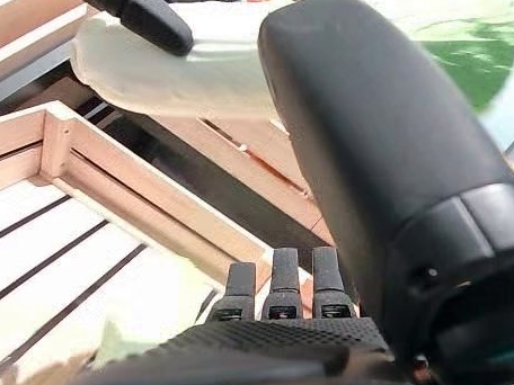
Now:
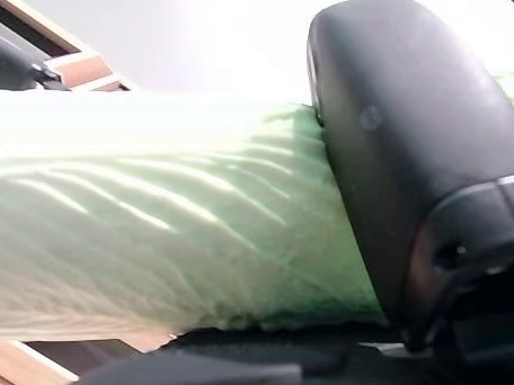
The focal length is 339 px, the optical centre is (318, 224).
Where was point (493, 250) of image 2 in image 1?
on the gripper
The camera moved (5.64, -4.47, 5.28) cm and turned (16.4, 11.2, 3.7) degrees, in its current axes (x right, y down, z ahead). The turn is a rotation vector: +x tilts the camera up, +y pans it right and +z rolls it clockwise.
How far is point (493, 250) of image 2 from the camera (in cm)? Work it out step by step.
In image 1: it moves with the camera, so can't triangulate
Depth ~ 4.8 cm
